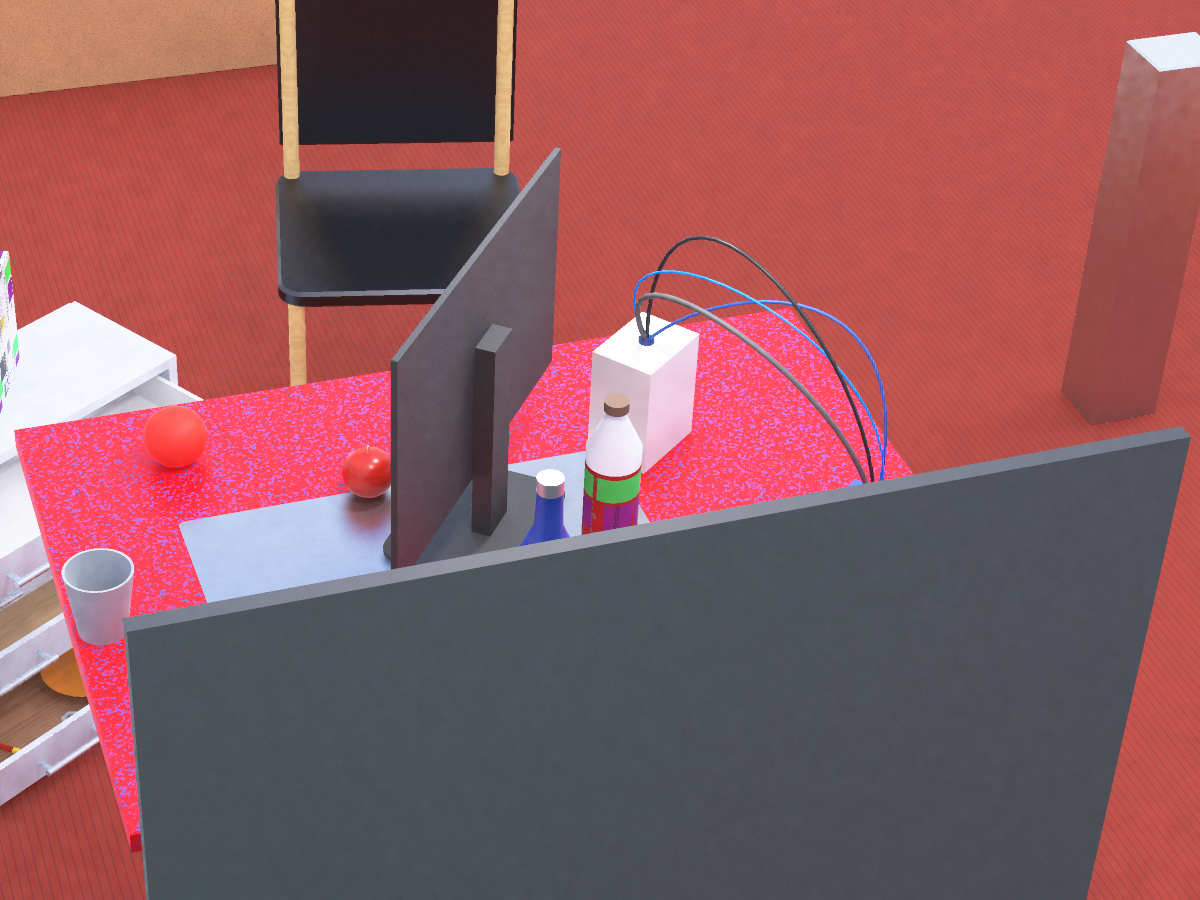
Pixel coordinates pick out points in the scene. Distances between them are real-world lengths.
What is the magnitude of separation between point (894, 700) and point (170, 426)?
3.297 ft

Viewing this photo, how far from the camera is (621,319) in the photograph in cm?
507.0

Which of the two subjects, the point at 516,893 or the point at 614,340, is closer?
the point at 516,893

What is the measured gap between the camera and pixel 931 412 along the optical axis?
4.855m

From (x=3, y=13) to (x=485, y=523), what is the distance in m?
2.967

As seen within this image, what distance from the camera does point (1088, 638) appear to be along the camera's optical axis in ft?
8.951

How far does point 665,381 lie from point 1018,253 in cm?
235.3

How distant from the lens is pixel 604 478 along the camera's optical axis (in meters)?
2.994

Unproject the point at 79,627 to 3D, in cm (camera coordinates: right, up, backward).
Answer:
(-59.6, -20.3, -288.9)

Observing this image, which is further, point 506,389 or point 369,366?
point 369,366

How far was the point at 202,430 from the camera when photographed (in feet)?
10.355

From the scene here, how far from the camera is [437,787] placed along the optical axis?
2.521 meters

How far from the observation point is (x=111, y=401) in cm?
409.1

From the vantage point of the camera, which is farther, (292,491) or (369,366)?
(369,366)

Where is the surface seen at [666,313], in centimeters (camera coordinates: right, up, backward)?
(13.4, 27.6, -509.6)

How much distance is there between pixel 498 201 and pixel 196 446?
1.477 metres

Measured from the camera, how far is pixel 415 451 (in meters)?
2.810
